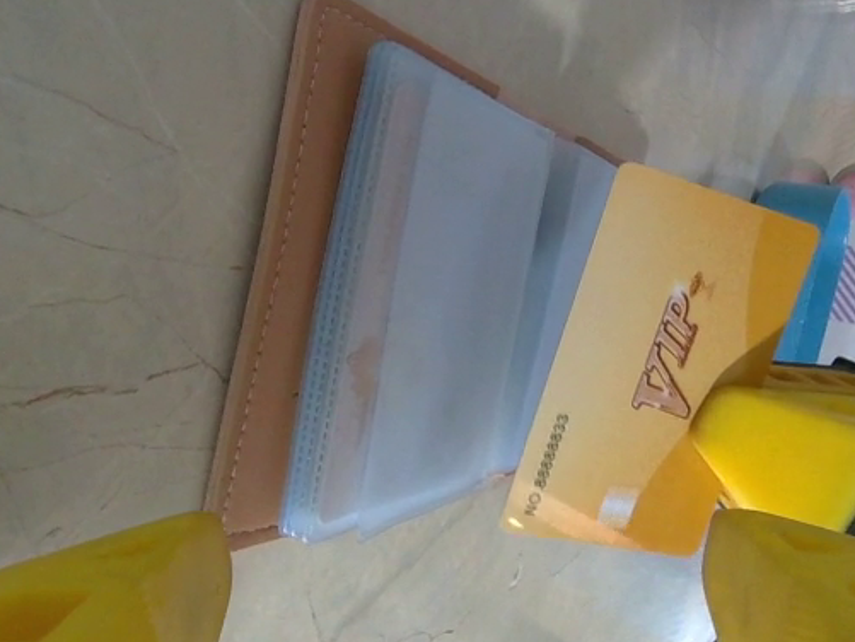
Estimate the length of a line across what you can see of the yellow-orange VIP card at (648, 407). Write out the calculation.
True span: about 8.5 cm
Edges: (603, 542), (721, 195)
Span in pixels = sqrt((721 - 603)^2 + (542 - 195)^2) = 367 px
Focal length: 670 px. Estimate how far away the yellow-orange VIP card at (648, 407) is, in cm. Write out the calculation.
Depth = focal length * true span / span in pixels = 670 * 8.5 / 367 = 15.5 cm
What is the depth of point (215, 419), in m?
0.121
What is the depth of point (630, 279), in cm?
14.4
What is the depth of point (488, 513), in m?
0.212
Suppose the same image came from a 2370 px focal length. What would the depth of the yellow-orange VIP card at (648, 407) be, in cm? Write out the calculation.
Depth = focal length * true span / span in pixels = 2370 * 8.5 / 367 = 54.9 cm
